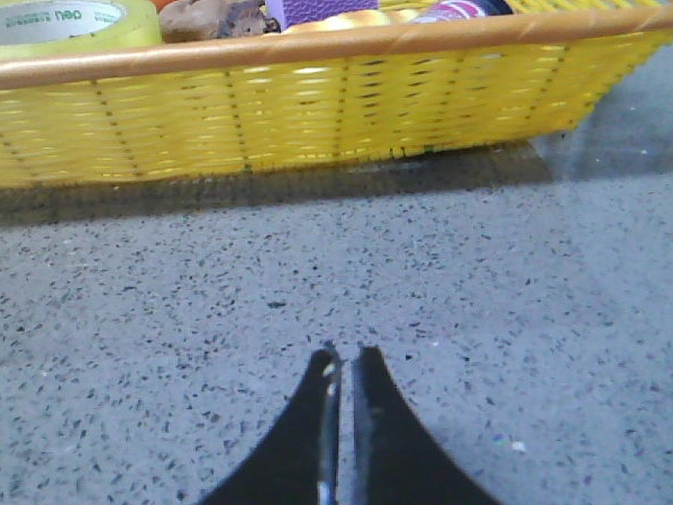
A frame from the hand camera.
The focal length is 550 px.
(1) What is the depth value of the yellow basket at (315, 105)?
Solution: 20.9cm
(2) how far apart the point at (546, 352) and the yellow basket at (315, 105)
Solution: 12.0cm
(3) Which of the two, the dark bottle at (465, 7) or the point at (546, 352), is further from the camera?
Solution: the dark bottle at (465, 7)
